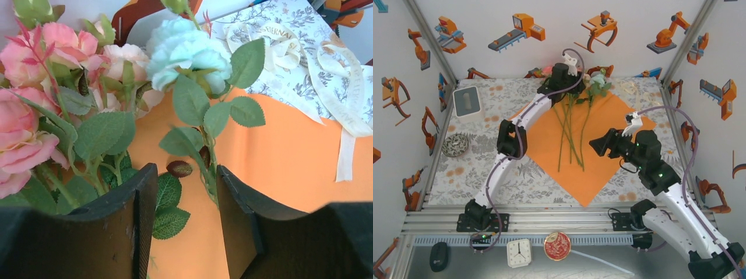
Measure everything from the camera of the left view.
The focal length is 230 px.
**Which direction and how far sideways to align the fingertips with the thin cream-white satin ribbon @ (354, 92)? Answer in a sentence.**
The left/right gap between the gripper fingers and the thin cream-white satin ribbon @ (354, 92) measures 0.284m to the right.

